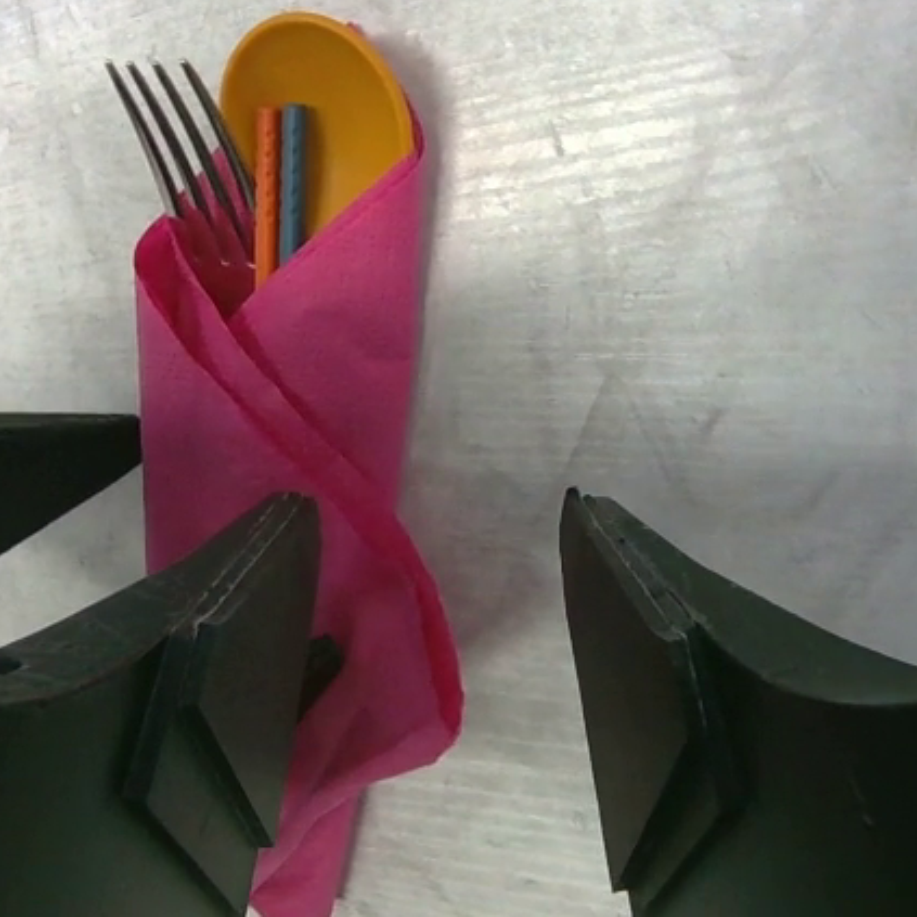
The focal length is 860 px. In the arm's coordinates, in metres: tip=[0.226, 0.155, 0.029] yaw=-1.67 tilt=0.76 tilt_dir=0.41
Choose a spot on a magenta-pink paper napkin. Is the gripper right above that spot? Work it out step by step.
Magenta-pink paper napkin: pixel (278, 384)
Where the gripper would land: (487, 455)
Offset right in the image: about -0.040 m
Offset up in the image: about 0.013 m
Image right, in the arm's axes = (cos(yaw), sin(yaw)) = (cos(-1.67), sin(-1.67)) = (-0.099, -0.995)
Image up, in the arm's axes = (-sin(yaw), cos(yaw)) = (0.995, -0.099)
Move = offset right * image right + offset up * image up = -0.040 * (-0.099, -0.995) + 0.013 * (0.995, -0.099) = (0.017, 0.039) m
Goal = tip + move = (0.226, 0.155) + (0.017, 0.039) = (0.243, 0.194) m
Distance to move = sqrt(0.017^2 + 0.039^2) = 0.043 m
Lined up (within 0.02 m)? 0.043 >= 0.02, so no
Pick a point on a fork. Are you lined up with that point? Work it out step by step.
Fork: pixel (176, 152)
Where the gripper would land: (487, 455)
Offset right in the image: about -0.075 m
Offset up in the image: about 0.061 m
Image right, in the arm's axes = (cos(yaw), sin(yaw)) = (cos(-1.67), sin(-1.67)) = (-0.099, -0.995)
Image up, in the arm's axes = (-sin(yaw), cos(yaw)) = (0.995, -0.099)
Move = offset right * image right + offset up * image up = -0.075 * (-0.099, -0.995) + 0.061 * (0.995, -0.099) = (0.068, 0.069) m
Goal = tip + move = (0.226, 0.155) + (0.068, 0.069) = (0.294, 0.224) m
Distance to move = sqrt(0.068^2 + 0.069^2) = 0.097 m
Lined up (within 0.02 m)? 0.097 >= 0.02, so no
